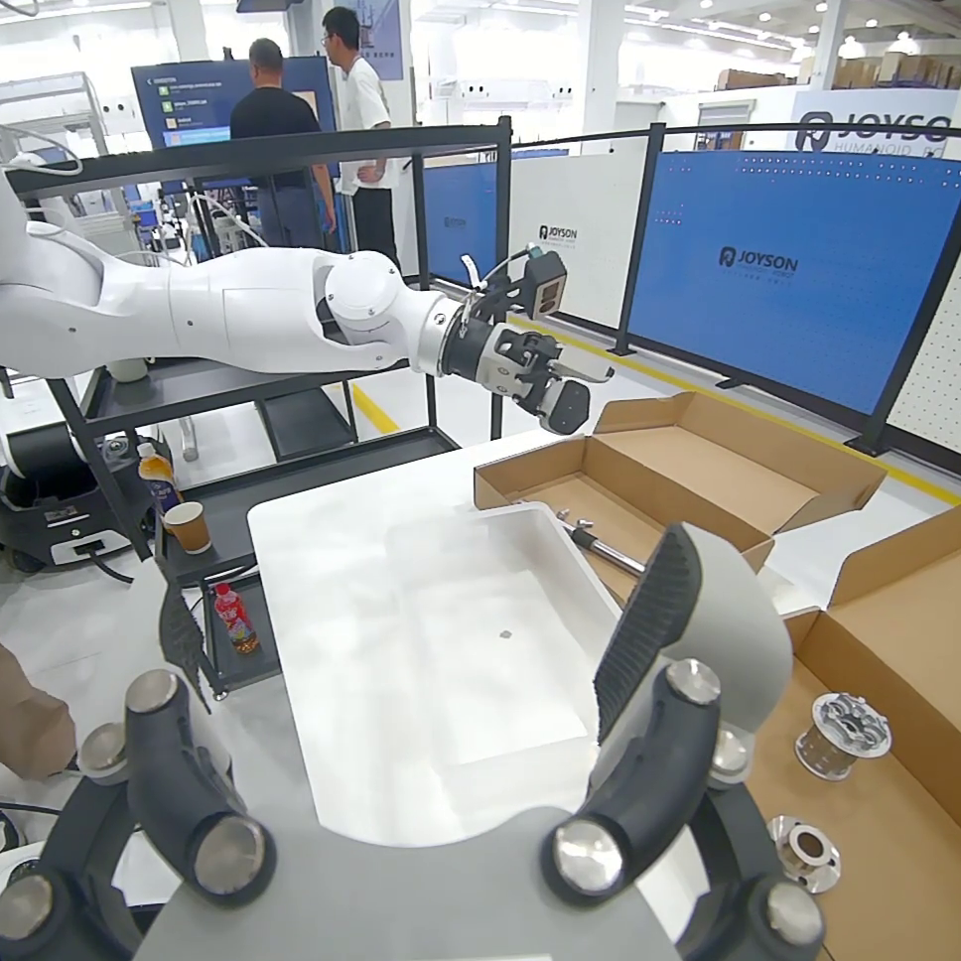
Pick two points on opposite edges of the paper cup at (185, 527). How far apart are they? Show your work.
Physical size ~ 11.9 cm
Opposite edges: (180, 503), (192, 553)
Apparent size = sqrt((192 - 180)**2 + (553 - 503)**2) = 51 px
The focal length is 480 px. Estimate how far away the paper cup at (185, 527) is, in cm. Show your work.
Depth = focal length * physical size / apparent size = 480 * 11.9 / 51 = 112.0 cm
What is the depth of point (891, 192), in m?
1.56
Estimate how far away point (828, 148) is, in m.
1.86
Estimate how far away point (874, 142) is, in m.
1.66
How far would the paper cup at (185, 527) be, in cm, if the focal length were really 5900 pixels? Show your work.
Depth = focal length * physical size / apparent size = 5900 * 11.9 / 51 = 1376.7 cm
